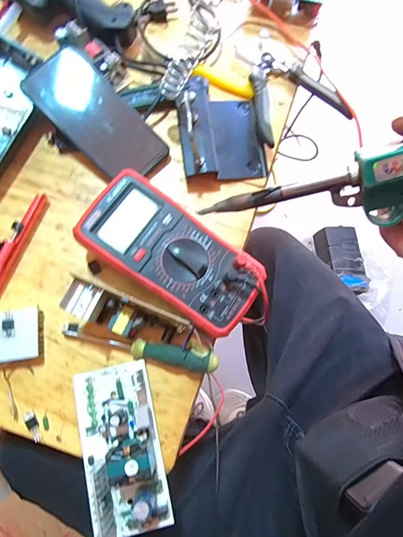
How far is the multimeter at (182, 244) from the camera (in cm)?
34.5
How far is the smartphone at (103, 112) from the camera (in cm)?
38.5
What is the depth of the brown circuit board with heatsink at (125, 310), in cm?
32.7
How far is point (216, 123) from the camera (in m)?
0.398
